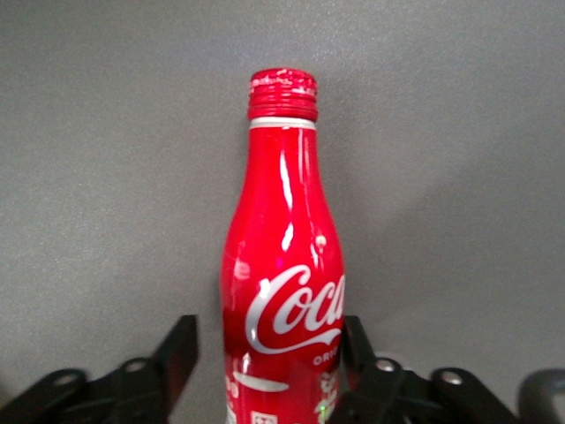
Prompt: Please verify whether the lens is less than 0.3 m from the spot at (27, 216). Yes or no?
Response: Yes

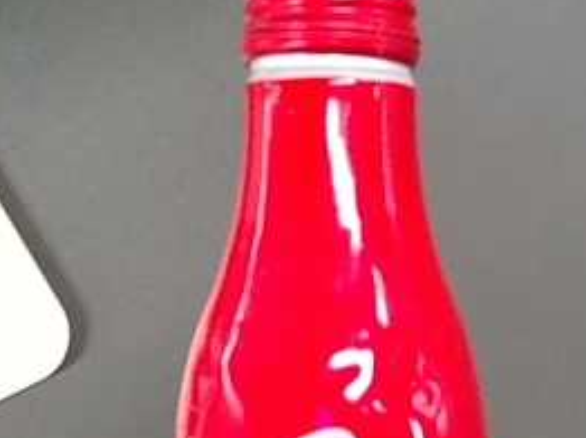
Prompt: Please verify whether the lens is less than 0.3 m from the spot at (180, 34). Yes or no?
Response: No

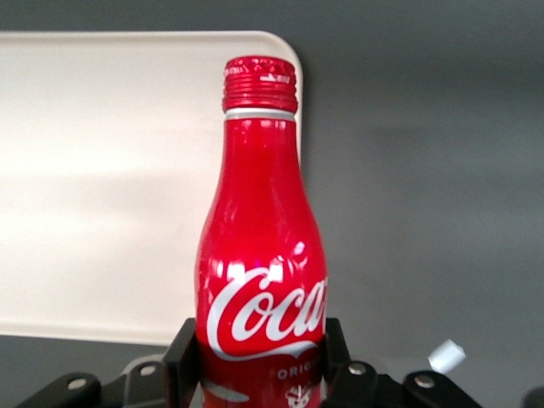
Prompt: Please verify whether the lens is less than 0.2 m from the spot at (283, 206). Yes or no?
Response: Yes

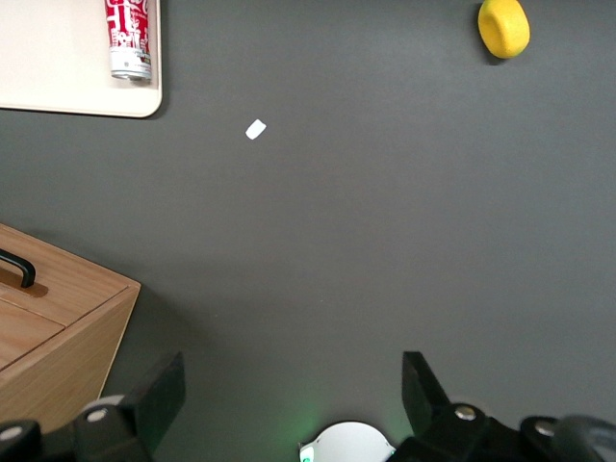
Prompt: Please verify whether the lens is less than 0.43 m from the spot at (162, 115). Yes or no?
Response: No

